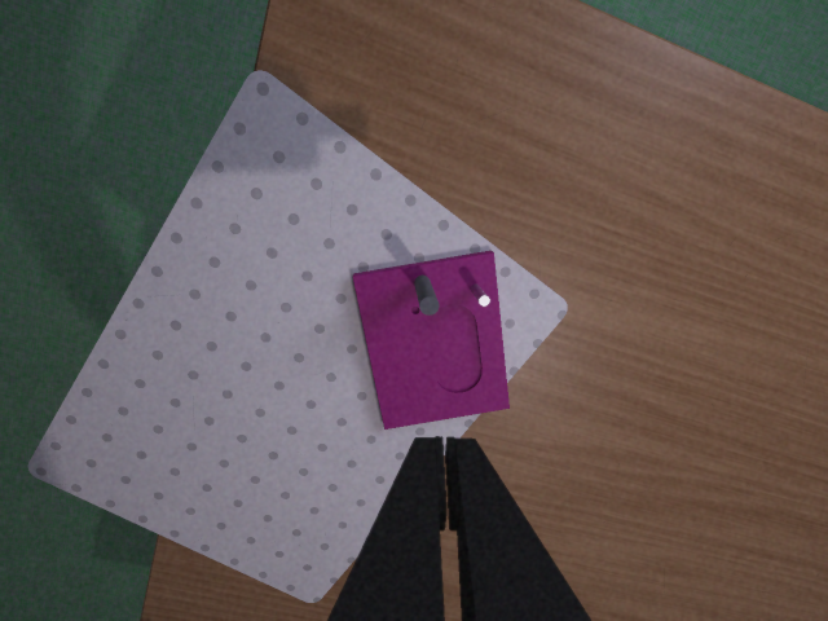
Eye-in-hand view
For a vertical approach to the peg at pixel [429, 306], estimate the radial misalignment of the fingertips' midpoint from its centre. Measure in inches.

0.3

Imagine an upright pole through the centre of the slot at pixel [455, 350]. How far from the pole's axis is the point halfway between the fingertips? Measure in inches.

2.4

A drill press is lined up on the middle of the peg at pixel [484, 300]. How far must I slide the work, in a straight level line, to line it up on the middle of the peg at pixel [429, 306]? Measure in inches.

1.5

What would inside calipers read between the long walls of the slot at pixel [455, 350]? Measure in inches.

1.5

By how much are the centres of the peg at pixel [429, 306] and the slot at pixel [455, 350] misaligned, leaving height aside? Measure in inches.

2.3

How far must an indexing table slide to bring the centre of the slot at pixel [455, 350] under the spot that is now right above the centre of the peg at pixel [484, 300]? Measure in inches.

2.0

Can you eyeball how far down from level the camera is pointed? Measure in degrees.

72

